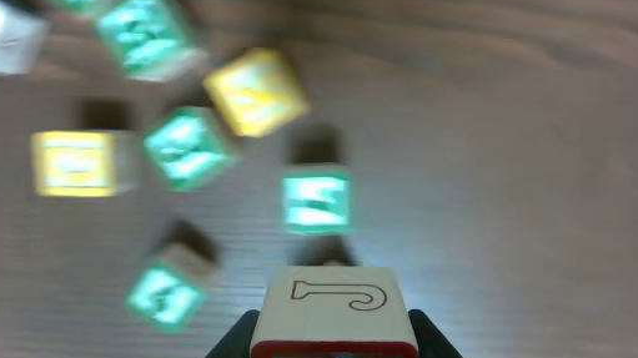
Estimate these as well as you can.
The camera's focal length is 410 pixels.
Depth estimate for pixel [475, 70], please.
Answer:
~20.9 cm.
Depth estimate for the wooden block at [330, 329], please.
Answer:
~7.2 cm.
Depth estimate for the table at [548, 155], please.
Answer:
~21.6 cm.
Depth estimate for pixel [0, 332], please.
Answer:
~23.4 cm.
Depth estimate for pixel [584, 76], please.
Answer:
~20.9 cm.
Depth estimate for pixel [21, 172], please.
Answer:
~22.0 cm.
